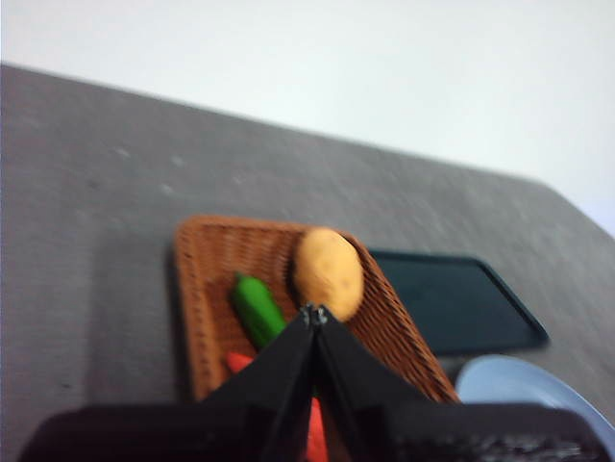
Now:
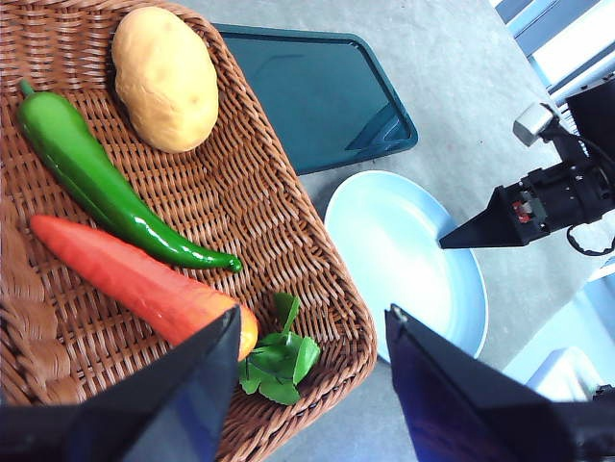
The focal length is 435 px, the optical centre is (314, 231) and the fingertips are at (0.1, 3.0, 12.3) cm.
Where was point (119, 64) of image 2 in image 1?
[298, 263]
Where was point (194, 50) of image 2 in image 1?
[348, 253]
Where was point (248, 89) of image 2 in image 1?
[385, 280]
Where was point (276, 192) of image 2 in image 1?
[407, 355]
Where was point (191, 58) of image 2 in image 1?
[346, 257]
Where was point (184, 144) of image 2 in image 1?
[337, 316]
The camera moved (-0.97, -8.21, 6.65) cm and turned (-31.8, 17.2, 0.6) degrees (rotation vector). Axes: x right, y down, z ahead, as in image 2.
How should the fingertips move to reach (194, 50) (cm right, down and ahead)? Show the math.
In image 1: (348, 253)
Lens distortion: small
Without the rotation = (348, 253) rotated by (31.8, -17.2, -0.6) degrees = (206, -14)
Parallax in y = -14 − 50 = -64 px
Pixels from centre = -14 − 231 = -245 px
Depth = (focal length × move down − pixels from centre × move ahead) / parallax = (435 × (-8.21) − (-245) × 6.65) / (-64) = (-3571.35 − (-1629.25)) / (-64) = -1942.1 / (-64) = 30.3 cm
Right of the camera = (x − centre x) × depth / focal length = (194 − 314) × 30.3 / 435 = -8.4 cm
Down from the camera = (y − centre y) × depth / focal length = (50 − 231) × 30.3 / 435 = -12.6 cm
Offset = (right, down, depth) − fingertips = (-8.4, -12.6, 30.3) − (0.1, 3.0, 12.3) = (-8.5, -15.6, 18.0) cm
Is that point where the fingertips would close? no
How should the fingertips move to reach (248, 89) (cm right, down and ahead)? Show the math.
In image 1: (385, 280)
Lens distortion: small
Without the rotation = (385, 280) rotated by (31.8, -17.2, -0.6) degrees = (249, 23)
Parallax in y = 23 − 89 = -66 px
Pixels from centre = 23 − 231 = -208 px
Depth = (focal length × move down − pixels from centre × move ahead) / parallax = (435 × (-8.21) − (-208) × 6.65) / (-66) = (-3571.35 − (-1383.2)) / (-66) = -2188.15 / (-66) = 33.2 cm
Right of the camera = (x − centre x) × depth / focal length = (248 − 314) × 33.2 / 435 = -5.0 cm
Down from the camera = (y − centre y) × depth / focal length = (89 − 231) × 33.2 / 435 = -10.8 cm
Offset = (right, down, depth) − fingertips = (-5.0, -10.8, 33.2) − (0.1, 3.0, 12.3) = (-5.1, -13.8, 20.9) cm
Is that point where the fingertips would close? no
